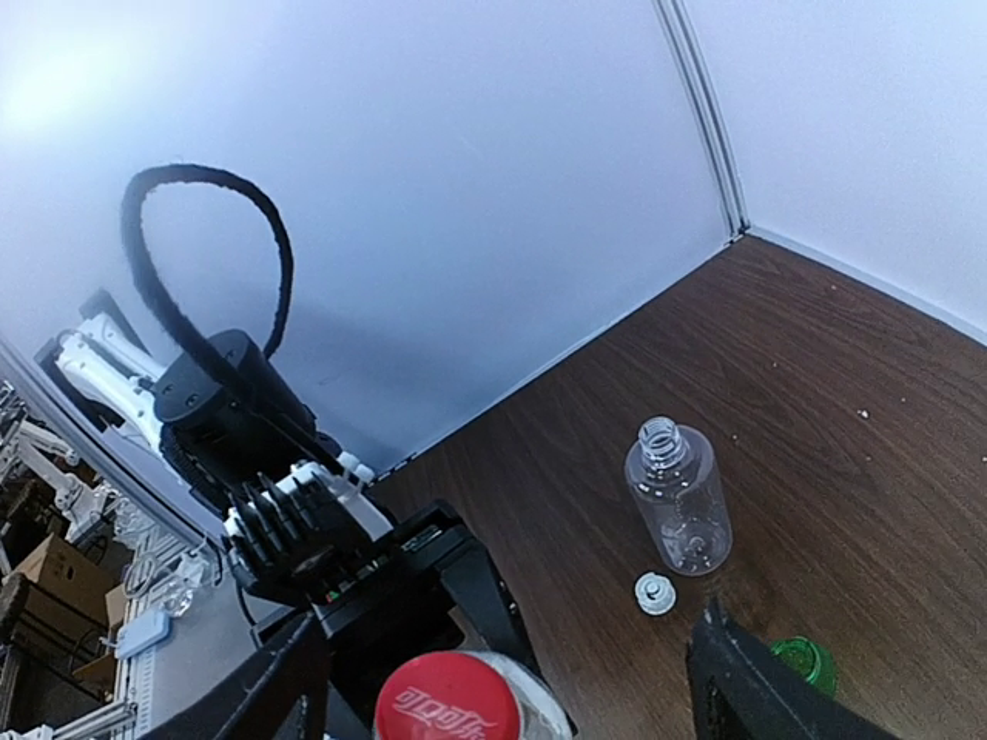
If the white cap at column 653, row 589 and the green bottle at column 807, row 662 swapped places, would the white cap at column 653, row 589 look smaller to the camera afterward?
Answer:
no
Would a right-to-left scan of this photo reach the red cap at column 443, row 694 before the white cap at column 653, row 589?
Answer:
no
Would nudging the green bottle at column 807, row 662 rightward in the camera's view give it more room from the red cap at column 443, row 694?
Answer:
yes
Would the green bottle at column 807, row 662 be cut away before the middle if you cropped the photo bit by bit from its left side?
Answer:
no
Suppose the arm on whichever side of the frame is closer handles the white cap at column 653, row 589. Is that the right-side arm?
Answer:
yes
